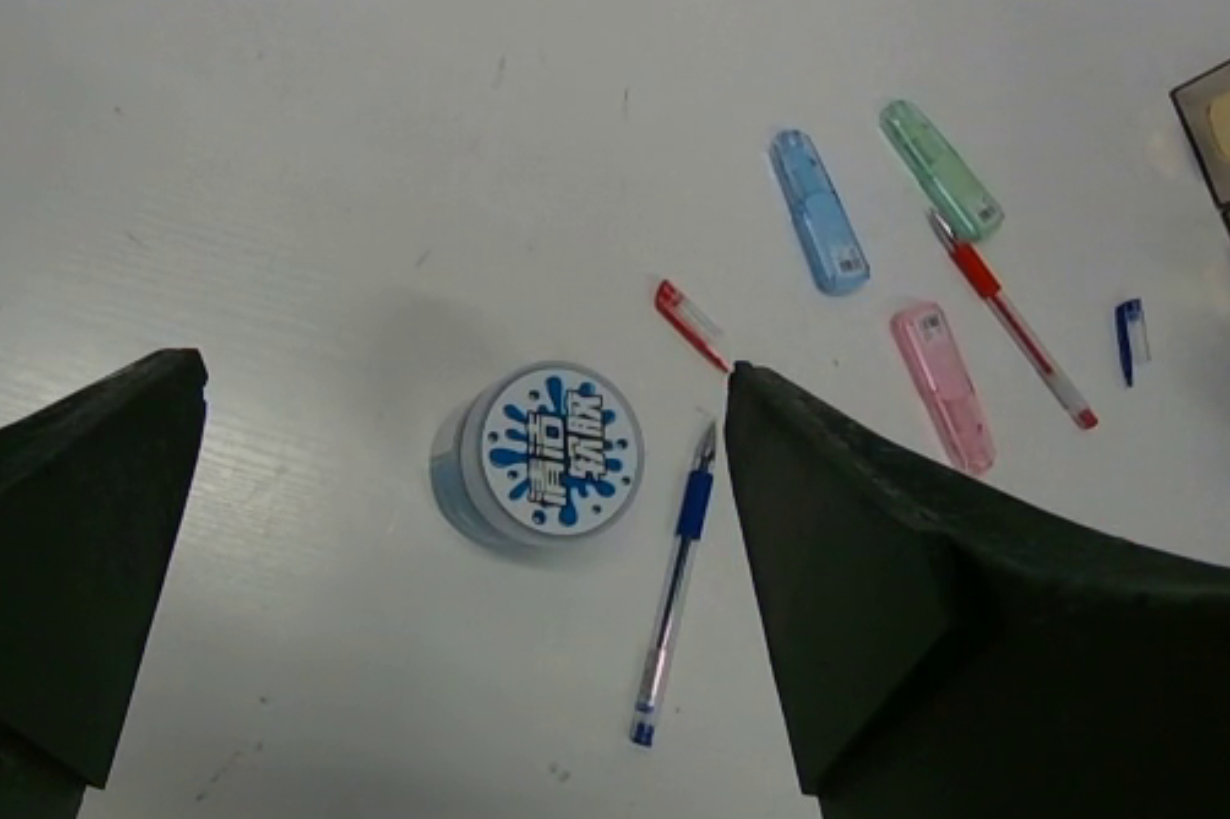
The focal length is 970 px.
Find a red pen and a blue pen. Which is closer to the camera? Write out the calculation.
Red pen: at (964, 251), depth ≈ 49.4 cm
Blue pen: at (697, 496), depth ≈ 41.4 cm
Depths: 41.4 < 49.4
Answer: blue pen
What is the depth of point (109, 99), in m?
0.40
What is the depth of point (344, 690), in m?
0.36
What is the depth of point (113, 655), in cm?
11.8
